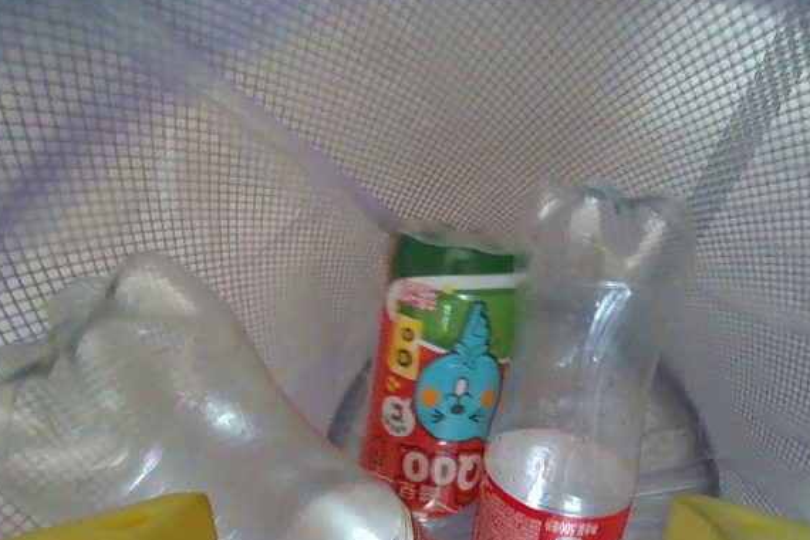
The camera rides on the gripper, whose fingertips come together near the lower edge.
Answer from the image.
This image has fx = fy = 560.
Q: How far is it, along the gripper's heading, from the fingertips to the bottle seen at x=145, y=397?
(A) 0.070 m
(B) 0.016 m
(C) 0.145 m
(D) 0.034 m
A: D
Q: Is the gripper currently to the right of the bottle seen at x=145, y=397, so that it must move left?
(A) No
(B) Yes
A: B
